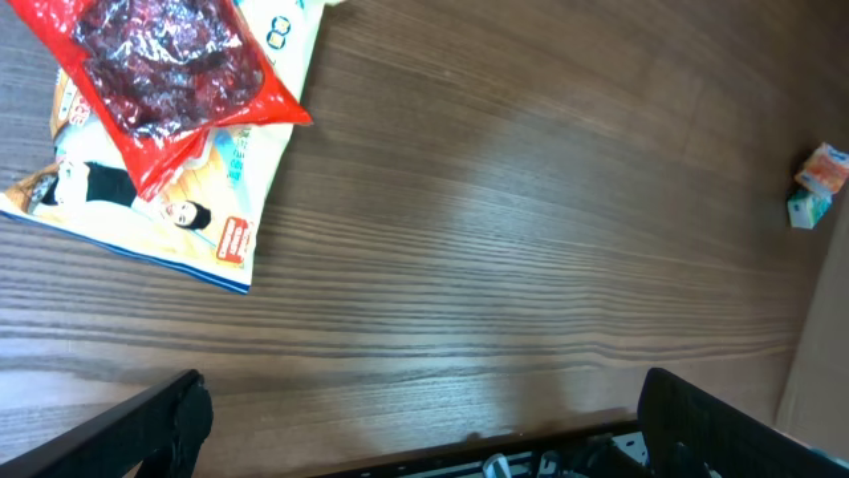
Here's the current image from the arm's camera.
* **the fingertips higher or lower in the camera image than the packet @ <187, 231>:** lower
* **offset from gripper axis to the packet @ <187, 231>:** 14 cm to the left, then 3 cm down
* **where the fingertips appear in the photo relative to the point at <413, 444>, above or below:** above
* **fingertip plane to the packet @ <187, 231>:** 16 cm
